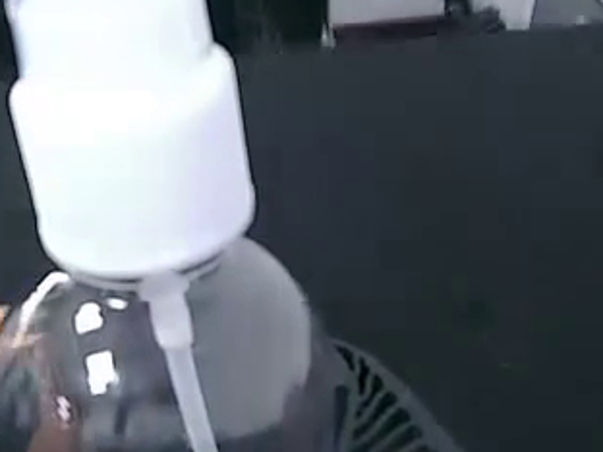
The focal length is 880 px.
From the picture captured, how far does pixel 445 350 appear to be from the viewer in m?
0.261

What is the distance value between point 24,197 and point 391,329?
0.486 ft

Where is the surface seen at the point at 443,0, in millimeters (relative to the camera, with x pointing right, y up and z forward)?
(280, 448, 1788)

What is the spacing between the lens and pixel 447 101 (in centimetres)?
34.5

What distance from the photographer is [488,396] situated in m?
0.249

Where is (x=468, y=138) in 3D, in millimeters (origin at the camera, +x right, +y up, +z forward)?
(60, 32, 328)

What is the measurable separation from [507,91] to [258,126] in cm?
9.6

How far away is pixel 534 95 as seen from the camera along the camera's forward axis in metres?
0.343

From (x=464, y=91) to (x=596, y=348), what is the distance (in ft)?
0.415

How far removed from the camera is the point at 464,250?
288 millimetres

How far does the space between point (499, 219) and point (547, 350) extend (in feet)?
0.176

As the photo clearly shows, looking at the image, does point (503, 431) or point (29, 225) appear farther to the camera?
point (29, 225)

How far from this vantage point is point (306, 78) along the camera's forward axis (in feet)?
1.193

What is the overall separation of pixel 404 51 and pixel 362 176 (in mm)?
80

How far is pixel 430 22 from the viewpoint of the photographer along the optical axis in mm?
1839

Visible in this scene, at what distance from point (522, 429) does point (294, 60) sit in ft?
0.631

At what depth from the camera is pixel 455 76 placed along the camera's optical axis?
356 millimetres

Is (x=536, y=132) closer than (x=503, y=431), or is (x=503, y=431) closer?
(x=503, y=431)

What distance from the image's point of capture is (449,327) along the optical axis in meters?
0.267

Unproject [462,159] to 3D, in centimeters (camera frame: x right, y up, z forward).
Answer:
(5.7, 2.4, 32.0)
